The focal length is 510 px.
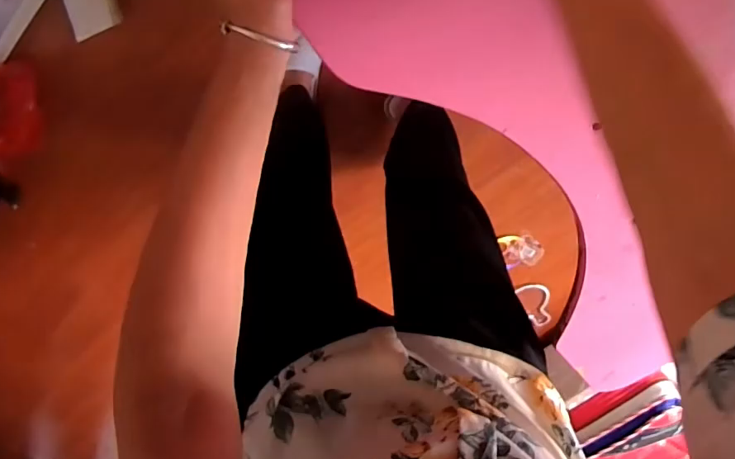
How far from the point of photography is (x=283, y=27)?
29.6cm

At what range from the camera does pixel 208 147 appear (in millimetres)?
289

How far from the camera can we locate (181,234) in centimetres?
28.4

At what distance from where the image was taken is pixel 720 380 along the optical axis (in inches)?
6.99

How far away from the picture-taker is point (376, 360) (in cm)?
43.5

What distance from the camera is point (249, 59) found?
28.7 cm

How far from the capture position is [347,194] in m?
1.171

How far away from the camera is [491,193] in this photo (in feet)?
4.296

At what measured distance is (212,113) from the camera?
0.289m
